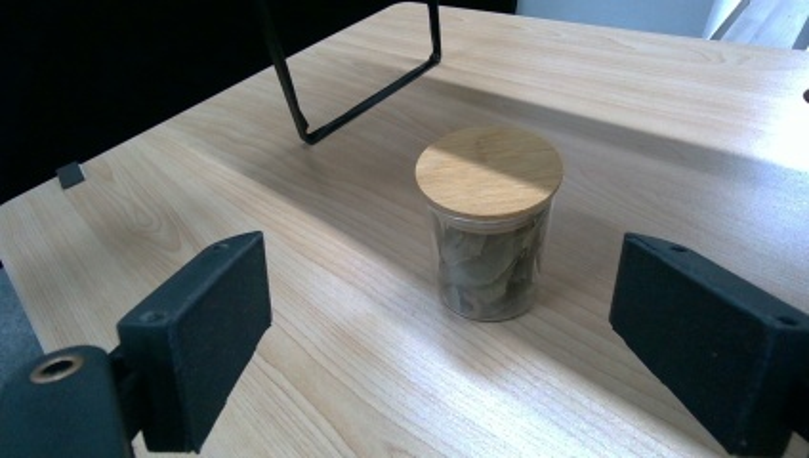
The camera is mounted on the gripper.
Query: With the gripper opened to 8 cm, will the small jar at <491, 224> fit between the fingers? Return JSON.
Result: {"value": true}
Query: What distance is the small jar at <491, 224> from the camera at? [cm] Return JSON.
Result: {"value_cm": 17.7}
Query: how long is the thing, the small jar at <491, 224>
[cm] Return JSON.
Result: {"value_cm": 10.2}
